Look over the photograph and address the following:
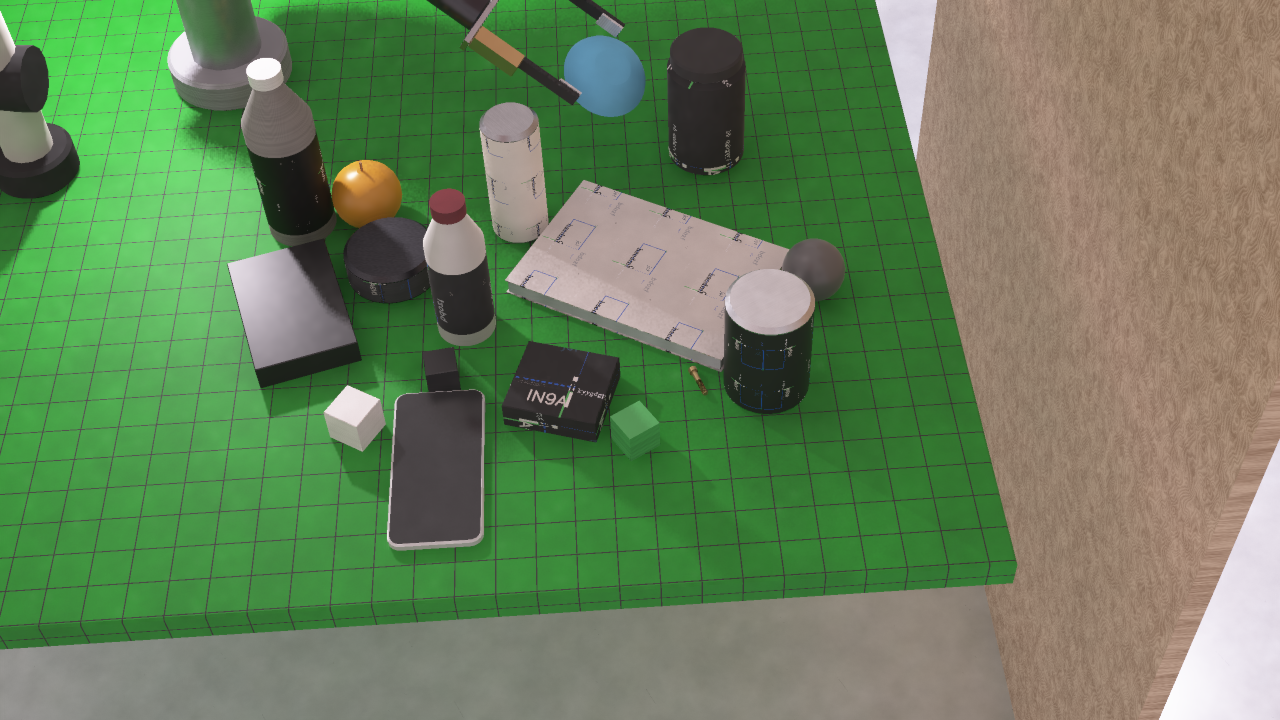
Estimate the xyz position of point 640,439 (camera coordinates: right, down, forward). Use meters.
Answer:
(0.000, 0.066, 1.354)

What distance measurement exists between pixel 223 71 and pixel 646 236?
49.1cm

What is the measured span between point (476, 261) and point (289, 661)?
846 mm

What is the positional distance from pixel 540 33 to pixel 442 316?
44.7 centimetres

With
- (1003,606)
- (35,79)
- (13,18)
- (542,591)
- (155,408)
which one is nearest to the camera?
(542,591)

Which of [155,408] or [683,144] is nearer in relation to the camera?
[155,408]

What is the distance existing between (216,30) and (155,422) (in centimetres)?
44.3

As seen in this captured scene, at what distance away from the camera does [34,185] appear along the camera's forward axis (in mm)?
1585

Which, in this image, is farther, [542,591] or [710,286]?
[710,286]

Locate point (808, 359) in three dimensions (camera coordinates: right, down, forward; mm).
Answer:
(141, 0, 1367)

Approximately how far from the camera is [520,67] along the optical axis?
152.1 cm

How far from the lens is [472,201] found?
1.58m

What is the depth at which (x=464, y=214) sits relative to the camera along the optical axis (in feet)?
4.47

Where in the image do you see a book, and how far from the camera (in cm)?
[640,271], 148.9 cm

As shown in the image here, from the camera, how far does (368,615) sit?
1291mm

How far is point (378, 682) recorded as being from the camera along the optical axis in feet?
6.60

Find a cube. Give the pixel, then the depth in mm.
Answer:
(635, 430), 1350 mm

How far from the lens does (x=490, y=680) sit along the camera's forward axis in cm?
200.8

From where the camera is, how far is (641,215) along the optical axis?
60.52 inches
